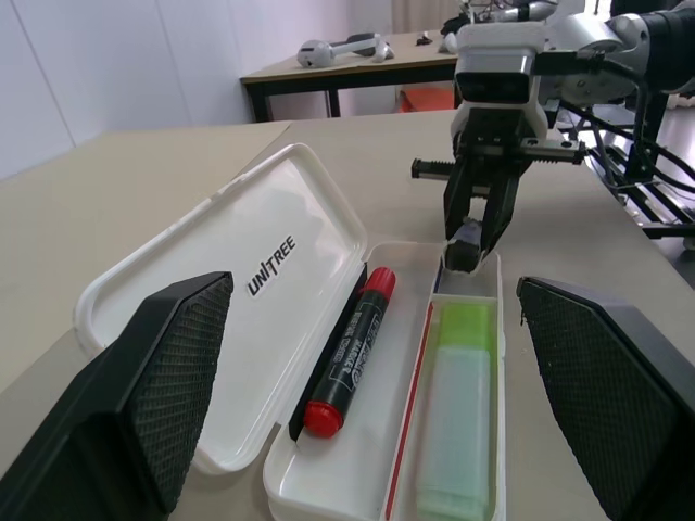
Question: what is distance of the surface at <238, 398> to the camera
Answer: Depth: 18.7 cm.

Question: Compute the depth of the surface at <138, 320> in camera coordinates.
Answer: It's about 7.1 cm away.

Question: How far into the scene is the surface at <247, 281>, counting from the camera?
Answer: It's roughly 21.0 cm from the lens.

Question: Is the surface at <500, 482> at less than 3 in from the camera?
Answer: No.

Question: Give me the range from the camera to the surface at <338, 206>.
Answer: The depth is 30.0 cm.

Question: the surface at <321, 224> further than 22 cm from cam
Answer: Yes.

